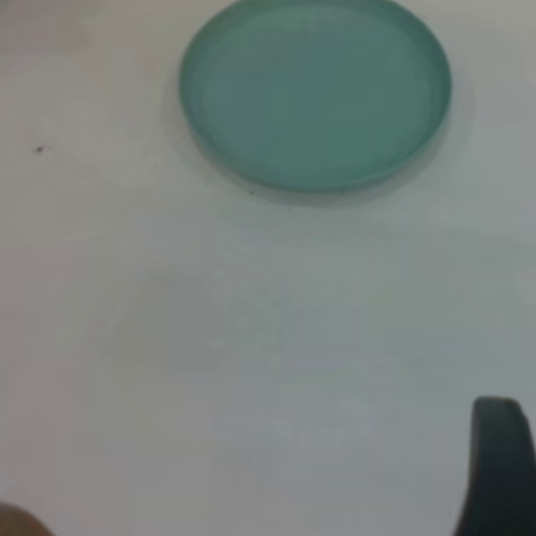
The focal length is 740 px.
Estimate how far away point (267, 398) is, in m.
0.447
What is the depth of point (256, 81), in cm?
57.7
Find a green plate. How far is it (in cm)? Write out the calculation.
Position in the image: (314, 87)
Edge pixels: (179, 87), (450, 87)
Span in pixels = 450 - 179 = 271 px
Physical span: about 20.6 cm
Depth = focal length * physical span / span in pixels = 740 * 20.6 / 271 = 56.3 cm
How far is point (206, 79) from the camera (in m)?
0.575
